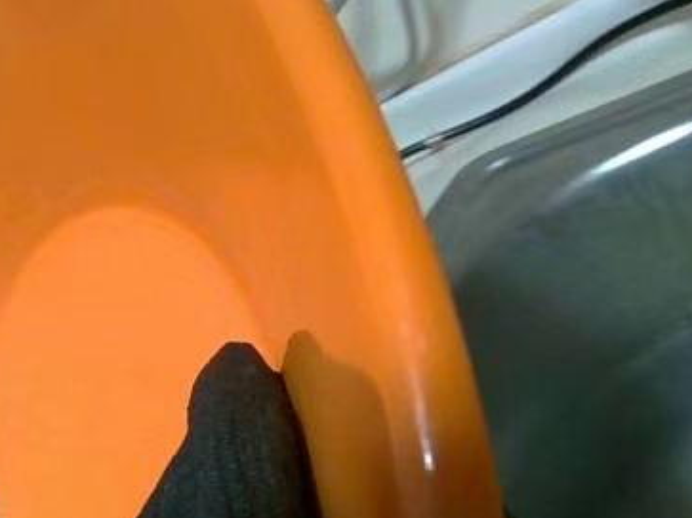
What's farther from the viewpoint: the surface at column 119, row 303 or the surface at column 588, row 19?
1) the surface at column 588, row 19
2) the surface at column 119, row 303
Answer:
1)
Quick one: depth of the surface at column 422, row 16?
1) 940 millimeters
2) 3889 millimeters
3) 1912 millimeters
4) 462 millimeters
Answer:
4)
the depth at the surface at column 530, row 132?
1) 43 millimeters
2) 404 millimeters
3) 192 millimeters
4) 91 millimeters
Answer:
2)
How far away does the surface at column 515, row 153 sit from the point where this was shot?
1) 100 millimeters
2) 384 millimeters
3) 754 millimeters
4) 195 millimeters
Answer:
2)
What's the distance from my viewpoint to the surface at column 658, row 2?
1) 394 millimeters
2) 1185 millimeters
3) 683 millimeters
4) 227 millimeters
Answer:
1)
